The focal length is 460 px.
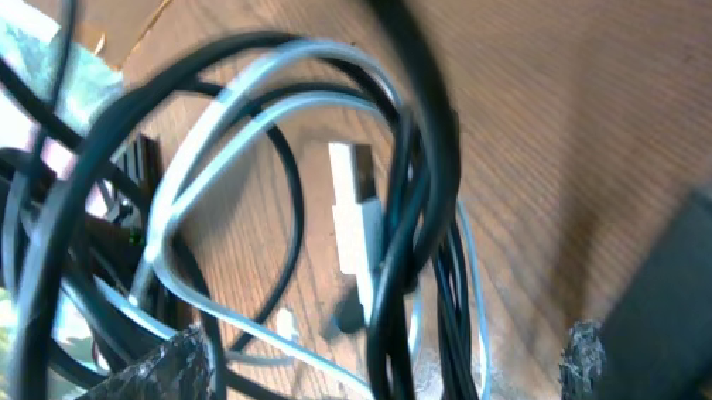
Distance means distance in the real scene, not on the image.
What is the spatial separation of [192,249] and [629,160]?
1.114 ft

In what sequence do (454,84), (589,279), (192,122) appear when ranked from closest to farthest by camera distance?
(589,279), (454,84), (192,122)

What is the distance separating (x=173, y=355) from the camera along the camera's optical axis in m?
0.09

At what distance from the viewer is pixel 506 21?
27.7 cm

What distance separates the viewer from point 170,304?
1.225 ft

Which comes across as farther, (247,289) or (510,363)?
(247,289)

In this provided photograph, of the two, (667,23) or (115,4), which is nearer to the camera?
(667,23)

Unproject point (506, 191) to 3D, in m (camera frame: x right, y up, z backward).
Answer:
(0.076, 0.004, -0.228)

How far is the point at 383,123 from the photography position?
31.0 cm

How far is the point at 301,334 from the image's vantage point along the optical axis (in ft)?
0.91

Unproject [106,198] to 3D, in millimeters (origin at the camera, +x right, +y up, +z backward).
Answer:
(-255, 1, -478)

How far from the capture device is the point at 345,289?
271 mm

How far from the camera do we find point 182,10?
736 mm

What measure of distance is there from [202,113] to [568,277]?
435 mm

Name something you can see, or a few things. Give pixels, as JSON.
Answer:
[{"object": "small plug", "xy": [349, 221]}, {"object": "white cord", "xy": [214, 112]}]

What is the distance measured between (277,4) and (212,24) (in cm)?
15.4

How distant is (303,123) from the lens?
37.5cm

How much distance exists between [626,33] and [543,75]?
43mm
